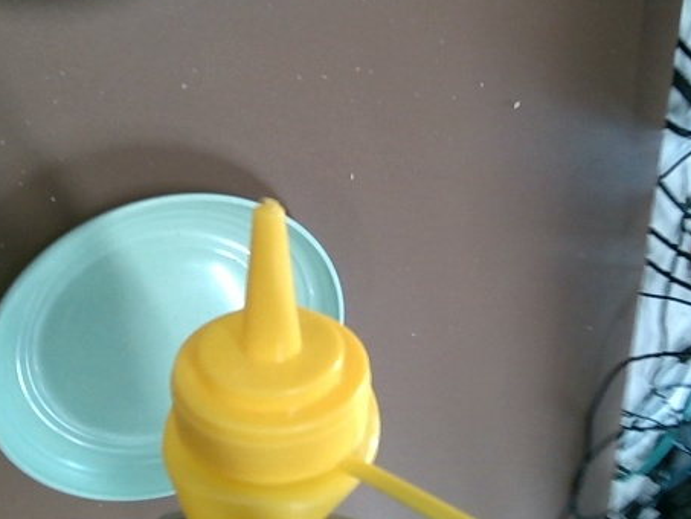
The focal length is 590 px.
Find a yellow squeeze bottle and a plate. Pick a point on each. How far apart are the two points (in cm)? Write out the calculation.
Yellow squeeze bottle: at (275, 408), depth ≈ 11.0 cm
Plate: at (89, 328), depth ≈ 31.1 cm
Difference in the image plane ≈ 11.3 cm
Depth difference = 31.1 − 11.0 = 20.1 cm
Straight-line distance = √(difference in the image plane² + depth difference²) = √(11.3² + 20.1²) = 23.1 cm
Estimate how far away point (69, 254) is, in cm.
27.5
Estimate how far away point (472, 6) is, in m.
0.34
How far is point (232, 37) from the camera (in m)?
0.28
